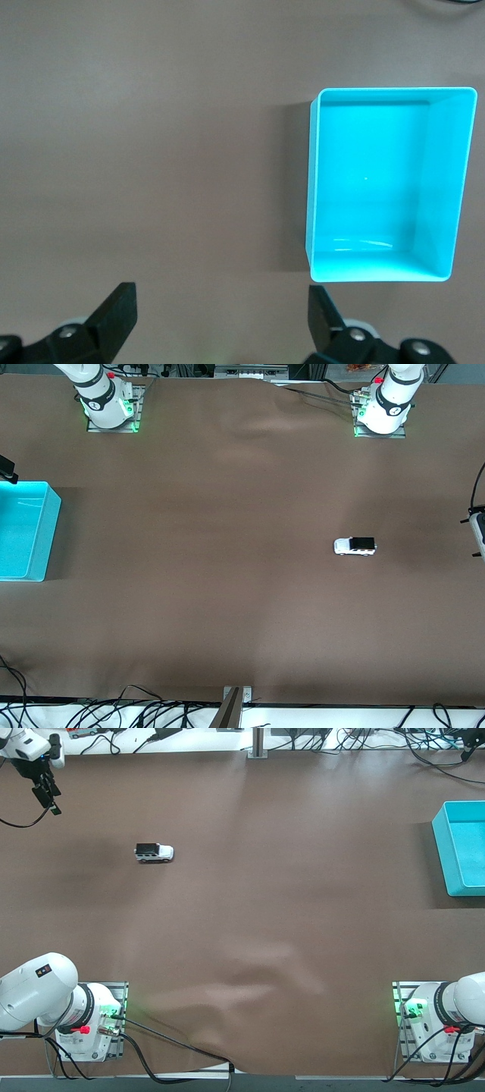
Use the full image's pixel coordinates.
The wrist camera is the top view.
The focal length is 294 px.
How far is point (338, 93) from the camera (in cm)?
46.9
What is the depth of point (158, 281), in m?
0.620
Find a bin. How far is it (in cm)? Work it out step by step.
Location: (310, 190)
Edge pixels: (387, 282), (393, 88)
Apparent size = √((393 - 387)² + (282 - 88)²) = 194 px
True size ≈ 32.3 cm
Depth = focal length · true size / apparent size = 294 · 32.3 / 194 = 48.9 cm
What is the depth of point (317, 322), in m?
0.128
